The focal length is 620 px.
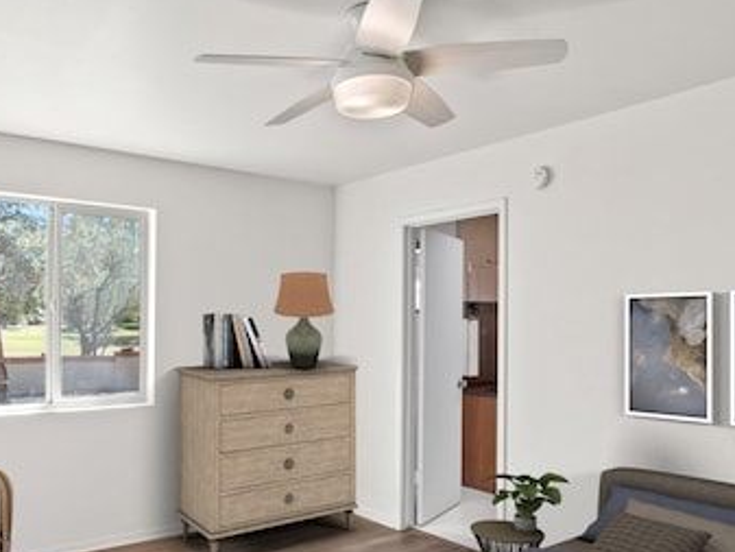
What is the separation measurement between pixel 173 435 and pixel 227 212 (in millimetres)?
1621

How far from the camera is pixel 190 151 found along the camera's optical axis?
393 cm

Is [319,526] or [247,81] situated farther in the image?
[319,526]

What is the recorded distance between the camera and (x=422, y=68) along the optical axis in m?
2.15

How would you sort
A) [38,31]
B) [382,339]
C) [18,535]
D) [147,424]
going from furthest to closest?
[382,339] → [147,424] → [18,535] → [38,31]

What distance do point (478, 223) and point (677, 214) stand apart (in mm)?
2837

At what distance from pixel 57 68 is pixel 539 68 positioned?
208 centimetres

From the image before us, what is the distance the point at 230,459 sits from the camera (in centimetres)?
371

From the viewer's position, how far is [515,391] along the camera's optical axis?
12.5 feet

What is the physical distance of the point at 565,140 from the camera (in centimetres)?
371

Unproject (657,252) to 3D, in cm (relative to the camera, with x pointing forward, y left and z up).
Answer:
(333, -140, 10)

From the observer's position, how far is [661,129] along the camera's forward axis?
11.0 feet

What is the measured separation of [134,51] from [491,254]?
412 cm

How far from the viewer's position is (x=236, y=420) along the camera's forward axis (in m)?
3.76

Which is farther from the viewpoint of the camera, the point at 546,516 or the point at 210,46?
the point at 546,516

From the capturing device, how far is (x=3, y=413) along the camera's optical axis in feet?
11.0

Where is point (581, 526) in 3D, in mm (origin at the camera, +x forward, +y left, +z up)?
(3410, -1120, -1352)

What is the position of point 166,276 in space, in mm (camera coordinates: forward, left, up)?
(4107, 1374, -5)

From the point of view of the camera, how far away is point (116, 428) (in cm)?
380

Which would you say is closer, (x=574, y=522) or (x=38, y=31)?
(x=38, y=31)

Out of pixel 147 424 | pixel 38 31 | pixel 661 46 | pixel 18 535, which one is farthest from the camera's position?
pixel 147 424

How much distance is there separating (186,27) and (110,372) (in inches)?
96.5

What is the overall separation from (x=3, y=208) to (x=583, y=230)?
3342mm
